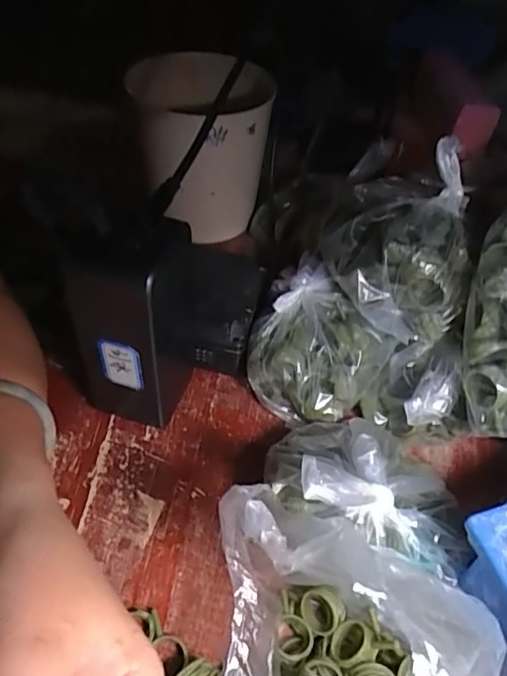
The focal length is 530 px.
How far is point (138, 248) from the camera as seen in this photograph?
25.7 cm

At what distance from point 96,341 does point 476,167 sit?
496mm

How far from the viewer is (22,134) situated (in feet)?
1.567

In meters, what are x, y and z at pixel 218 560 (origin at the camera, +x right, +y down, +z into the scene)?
(-0.019, 0.121, 0.288)

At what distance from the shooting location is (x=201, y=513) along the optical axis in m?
0.306

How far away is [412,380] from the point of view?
327 mm

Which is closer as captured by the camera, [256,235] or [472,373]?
[472,373]

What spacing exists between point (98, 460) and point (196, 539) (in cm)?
7.9

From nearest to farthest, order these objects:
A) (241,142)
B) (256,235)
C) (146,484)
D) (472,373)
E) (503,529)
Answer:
(503,529), (472,373), (146,484), (241,142), (256,235)

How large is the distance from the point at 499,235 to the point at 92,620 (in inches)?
10.33

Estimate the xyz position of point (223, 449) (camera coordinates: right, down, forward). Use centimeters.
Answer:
(-1.9, 7.0, 33.5)

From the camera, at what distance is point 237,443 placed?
0.338 meters

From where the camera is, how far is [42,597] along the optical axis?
0.177 meters

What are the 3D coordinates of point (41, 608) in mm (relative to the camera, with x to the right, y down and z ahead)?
(-69, 89, 174)

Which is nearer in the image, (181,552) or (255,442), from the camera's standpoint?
(181,552)

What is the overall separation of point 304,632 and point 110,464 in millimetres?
145

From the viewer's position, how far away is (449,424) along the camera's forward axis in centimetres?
32.9

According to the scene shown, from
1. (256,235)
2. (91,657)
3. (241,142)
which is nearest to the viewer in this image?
(91,657)

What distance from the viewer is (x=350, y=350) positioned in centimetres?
31.8

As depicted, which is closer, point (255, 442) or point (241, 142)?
point (255, 442)

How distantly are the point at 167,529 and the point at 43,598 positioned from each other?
0.410 ft

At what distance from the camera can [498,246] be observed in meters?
0.281

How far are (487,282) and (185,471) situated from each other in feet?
0.659
